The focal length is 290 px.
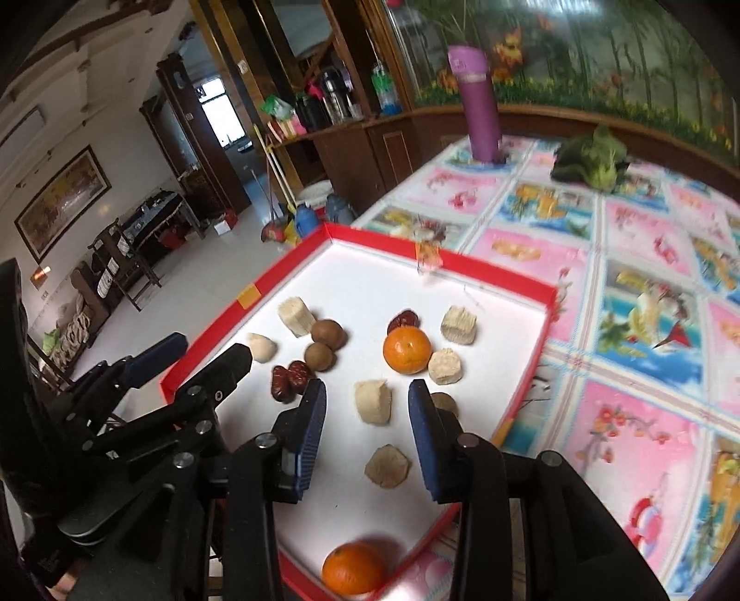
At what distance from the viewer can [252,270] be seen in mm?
1975

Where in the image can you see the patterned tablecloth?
(648,324)

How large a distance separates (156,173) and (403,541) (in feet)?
16.948

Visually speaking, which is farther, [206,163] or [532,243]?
[206,163]

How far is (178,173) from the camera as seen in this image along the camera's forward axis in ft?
11.130

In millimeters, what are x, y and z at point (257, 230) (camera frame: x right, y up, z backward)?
(-1046, 787, -2512)

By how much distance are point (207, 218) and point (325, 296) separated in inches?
160.33

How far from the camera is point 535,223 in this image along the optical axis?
0.277 m

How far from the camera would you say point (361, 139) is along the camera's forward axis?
1.262 m

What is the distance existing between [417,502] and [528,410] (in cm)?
9.0

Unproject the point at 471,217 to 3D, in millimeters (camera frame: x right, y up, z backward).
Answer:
(128, 115, -318)

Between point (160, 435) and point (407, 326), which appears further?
point (407, 326)

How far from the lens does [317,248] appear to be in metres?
0.322

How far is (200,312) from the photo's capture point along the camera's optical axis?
1.836m

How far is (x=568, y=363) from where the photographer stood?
0.165m

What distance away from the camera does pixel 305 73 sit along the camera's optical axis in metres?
1.423

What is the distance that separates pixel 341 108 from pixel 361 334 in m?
1.718
